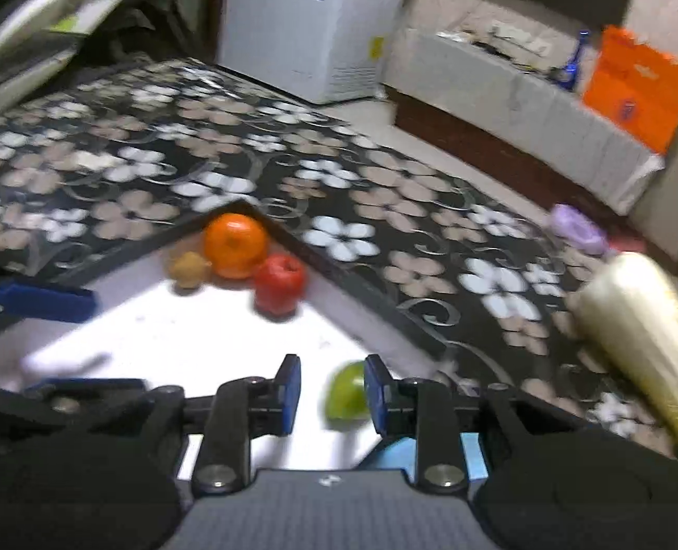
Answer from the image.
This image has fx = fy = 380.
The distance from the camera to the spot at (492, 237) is 379 millimeters.
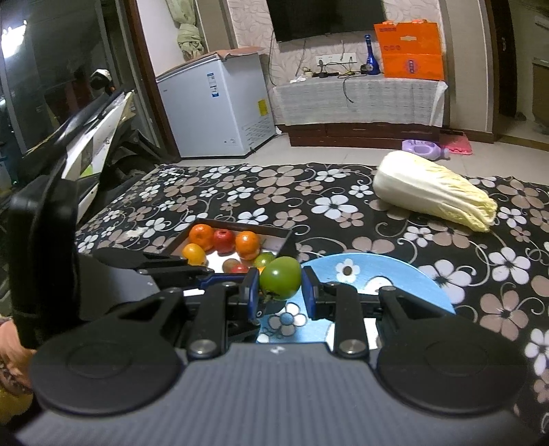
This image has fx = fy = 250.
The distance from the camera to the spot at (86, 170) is 969 millimeters.
